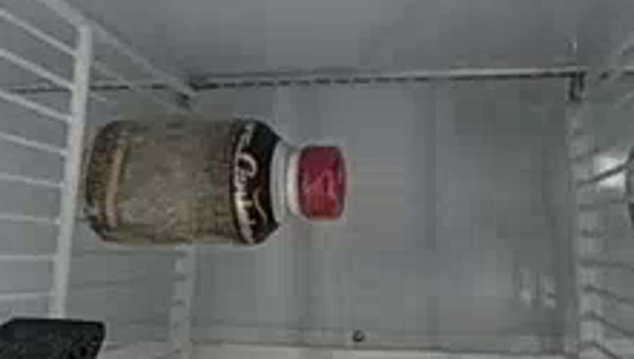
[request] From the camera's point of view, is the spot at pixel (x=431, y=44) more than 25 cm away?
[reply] yep
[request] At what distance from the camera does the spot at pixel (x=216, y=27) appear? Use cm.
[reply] approx. 34.9 cm
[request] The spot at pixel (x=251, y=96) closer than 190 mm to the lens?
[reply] nope
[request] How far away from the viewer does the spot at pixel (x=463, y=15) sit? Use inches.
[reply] approx. 12.8 in
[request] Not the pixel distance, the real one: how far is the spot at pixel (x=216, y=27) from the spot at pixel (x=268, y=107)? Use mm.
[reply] approx. 132 mm
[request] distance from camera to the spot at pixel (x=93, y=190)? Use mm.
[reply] approx. 313 mm
